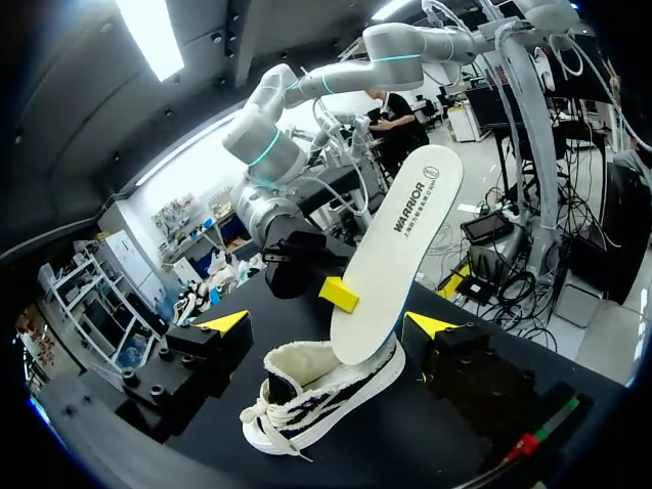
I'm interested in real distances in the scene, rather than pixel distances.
How far from the spot at (445, 270) is the spot at (480, 166)? No need to be exact. Use a full sentence.
The Euclidean distance from the spot at (480, 166) to the spot at (445, 270) measures 1.9 m.

Can you measure the spot at (170, 173) to the spot at (459, 124)? No need to be exact. Use a full sentence.
From the spot at (170, 173) to the spot at (459, 124) it is 5.7 m.

So how far away from us is the spot at (298, 337) in this picture? No need to be exact. Use a full sentence.
Measured from the camera, the spot at (298, 337) is 0.4 m away.

The spot at (143, 223): how much farther than the spot at (283, 384)? No need to be exact. Use a full sentence.
Taking the spot at (283, 384) as the reference, the spot at (143, 223) is farther away by 3.1 m.

From the camera, how far is the spot at (445, 270)? No need to be exact. Use a full sentence.
By my estimate, the spot at (445, 270) is 1.3 m from the camera.

If you stretched a string from the spot at (298, 337) straight to the spot at (143, 223), how long would it be? No need to be exact. Use a full sentence.
The spot at (298, 337) and the spot at (143, 223) are 4.8 m apart.

Which of the spot at (459, 124) or the spot at (170, 173) is the shorter distance from the camera? Use a full sentence.
Between the spot at (459, 124) and the spot at (170, 173), the lens is nearest to the spot at (459, 124).

